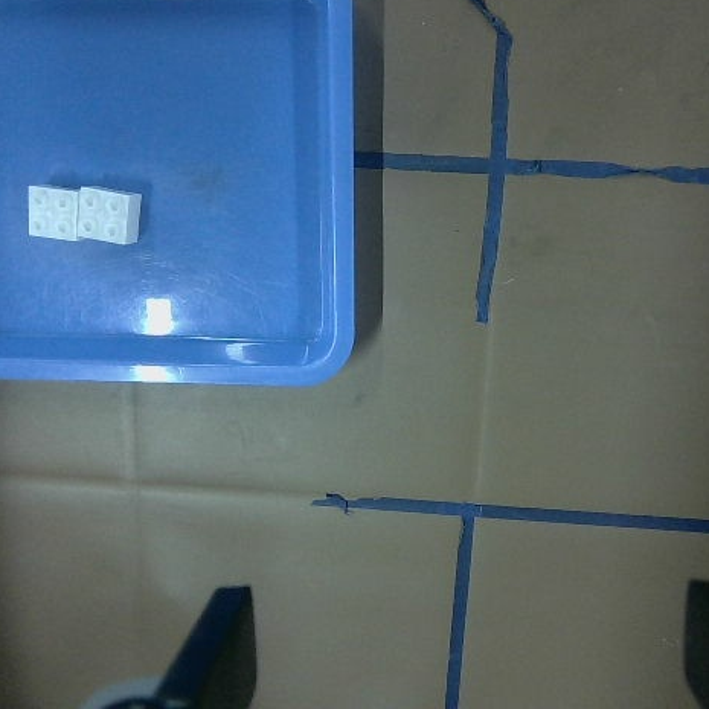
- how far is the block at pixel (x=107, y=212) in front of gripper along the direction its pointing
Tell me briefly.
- Looks like 30.2 centimeters.
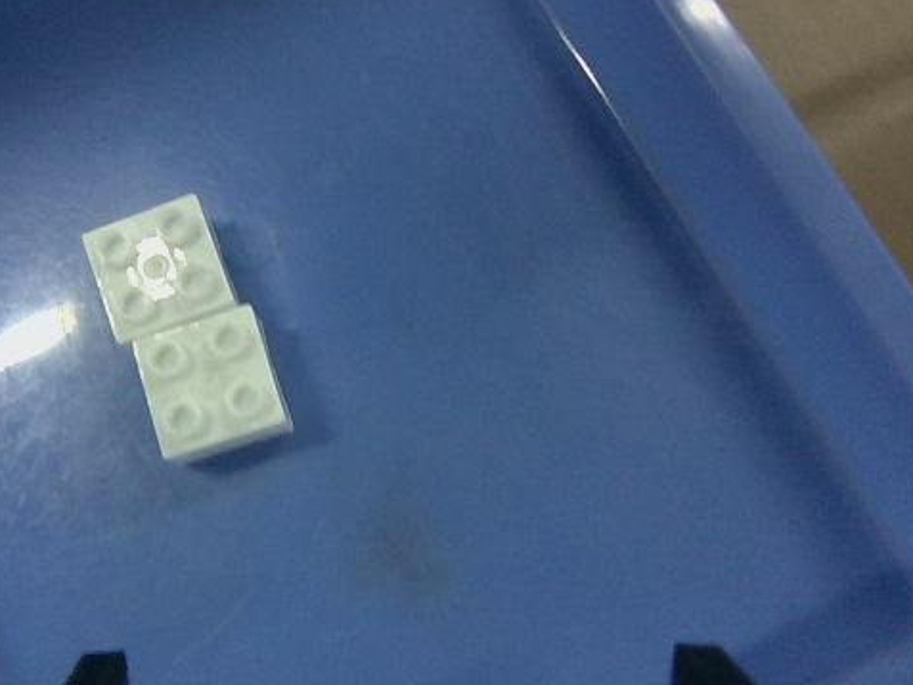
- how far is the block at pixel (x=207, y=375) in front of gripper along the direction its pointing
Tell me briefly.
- Looks like 6.9 centimeters.
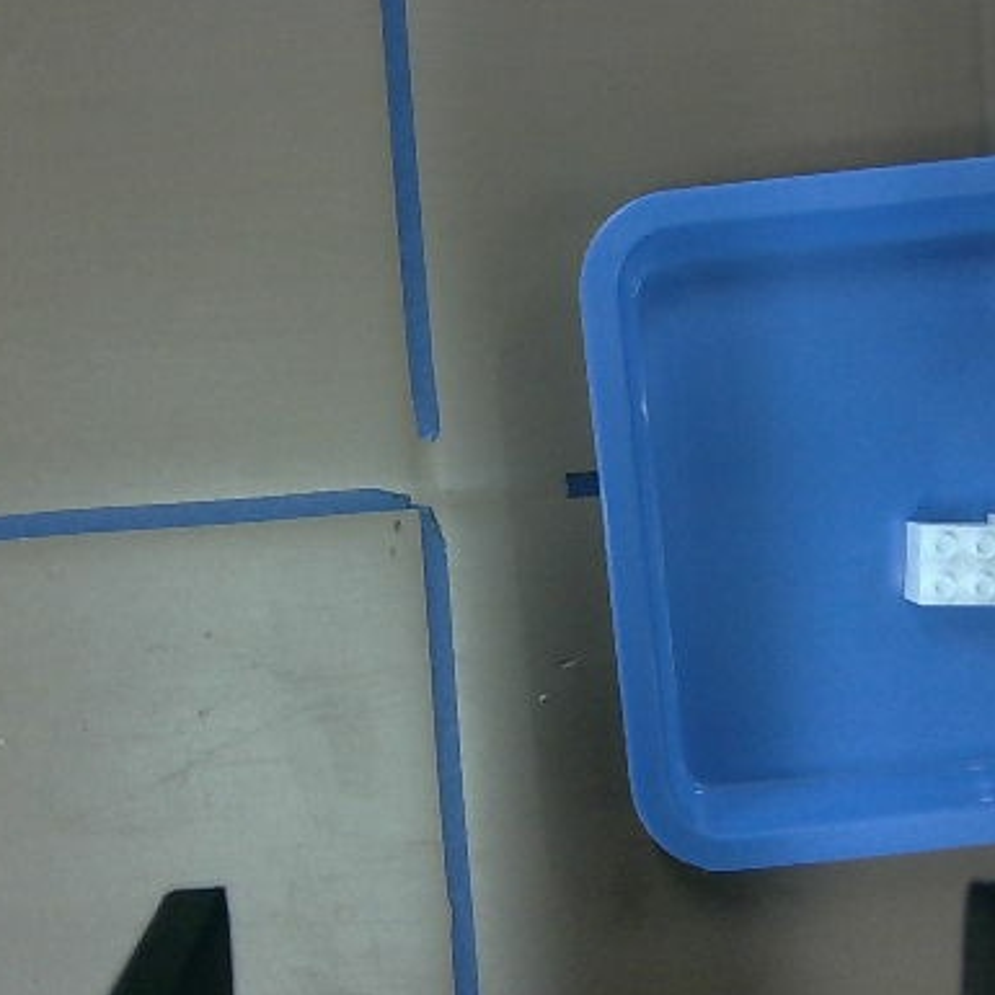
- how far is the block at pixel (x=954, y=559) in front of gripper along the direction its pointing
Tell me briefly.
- Looks like 31.6 centimeters.
